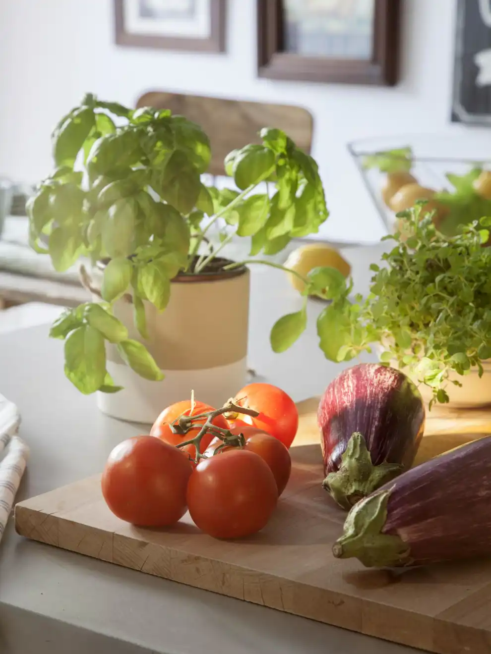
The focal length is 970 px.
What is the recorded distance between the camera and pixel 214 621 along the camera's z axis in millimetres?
642

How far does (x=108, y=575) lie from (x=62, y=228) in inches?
14.4

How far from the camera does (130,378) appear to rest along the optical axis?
1003mm

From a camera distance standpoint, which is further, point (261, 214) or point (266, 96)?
point (266, 96)

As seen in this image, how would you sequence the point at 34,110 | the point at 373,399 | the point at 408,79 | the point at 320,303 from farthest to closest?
the point at 34,110, the point at 408,79, the point at 320,303, the point at 373,399

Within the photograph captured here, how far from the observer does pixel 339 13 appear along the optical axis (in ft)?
12.1

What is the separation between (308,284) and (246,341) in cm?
10

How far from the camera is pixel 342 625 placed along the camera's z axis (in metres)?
0.63

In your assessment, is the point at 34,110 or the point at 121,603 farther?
the point at 34,110

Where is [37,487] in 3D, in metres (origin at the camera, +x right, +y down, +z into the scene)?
(-0.19, 0.14, 0.87)

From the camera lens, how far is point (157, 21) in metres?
4.29

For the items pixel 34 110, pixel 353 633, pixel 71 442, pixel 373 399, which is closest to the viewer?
pixel 353 633

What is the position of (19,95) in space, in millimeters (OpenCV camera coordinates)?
(-1161, -1192, 4969)

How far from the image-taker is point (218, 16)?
4.05 meters

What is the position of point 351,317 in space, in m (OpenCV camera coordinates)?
(0.11, -0.01, 1.01)

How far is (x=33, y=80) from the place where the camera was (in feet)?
16.1

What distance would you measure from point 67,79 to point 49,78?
13 centimetres

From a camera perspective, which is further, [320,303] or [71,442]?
[320,303]

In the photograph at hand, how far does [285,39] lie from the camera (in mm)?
3879

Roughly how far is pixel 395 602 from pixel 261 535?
134 mm

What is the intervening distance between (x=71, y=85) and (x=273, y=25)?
1.33 m

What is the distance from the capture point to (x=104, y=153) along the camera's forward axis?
898mm

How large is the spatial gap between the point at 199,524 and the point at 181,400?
31cm
